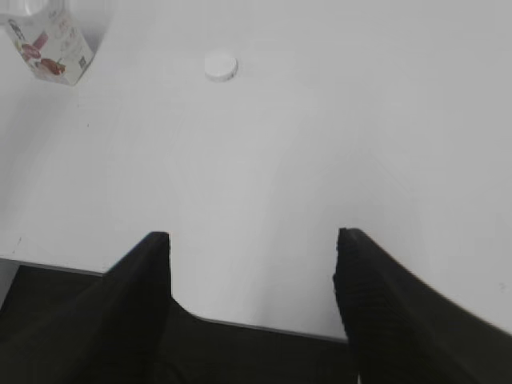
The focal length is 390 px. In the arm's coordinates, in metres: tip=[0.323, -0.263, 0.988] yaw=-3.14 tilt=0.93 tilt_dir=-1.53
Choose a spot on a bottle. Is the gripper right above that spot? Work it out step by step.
Bottle: at (43, 31)
Going straight down, the gripper lands at: (265, 343)
Offset right in the image ≈ -0.213 m
Offset up in the image ≈ 0.285 m
Image right, in the arm's axes = (cos(yaw), sin(yaw)) = (cos(-3.14), sin(-3.14)) = (-1.000, -0.002)
Image up, in the arm's axes = (-sin(yaw), cos(yaw)) = (0.002, -1.000)
Move = offset right · image right + offset up · image up = -0.213 · (-1.000, -0.002) + 0.285 · (0.002, -1.000) = (0.214, -0.285) m
Goal = tip + move = (0.323, -0.263) + (0.214, -0.285) = (0.537, -0.548) m
Length of the move = √(0.214² + (-0.285)²) = 0.356 m
Lined up (within 0.02 m)? 0.356 ≥ 0.02, so no
